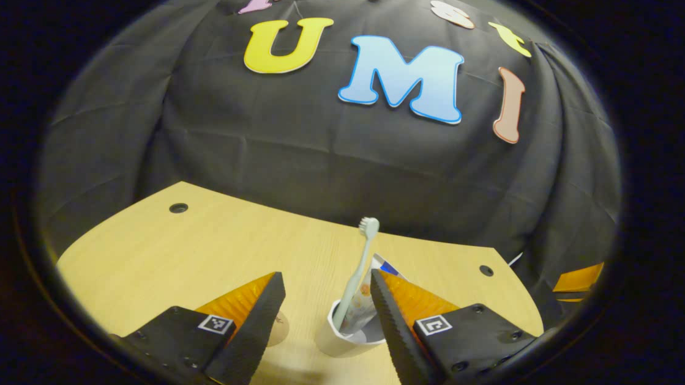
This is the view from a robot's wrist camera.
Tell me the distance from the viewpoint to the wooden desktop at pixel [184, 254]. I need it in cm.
28.3
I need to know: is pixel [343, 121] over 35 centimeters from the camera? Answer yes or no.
Yes
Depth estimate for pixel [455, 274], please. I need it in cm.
41.0
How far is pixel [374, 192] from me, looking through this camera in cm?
65.7
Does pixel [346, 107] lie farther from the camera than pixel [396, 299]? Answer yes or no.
Yes
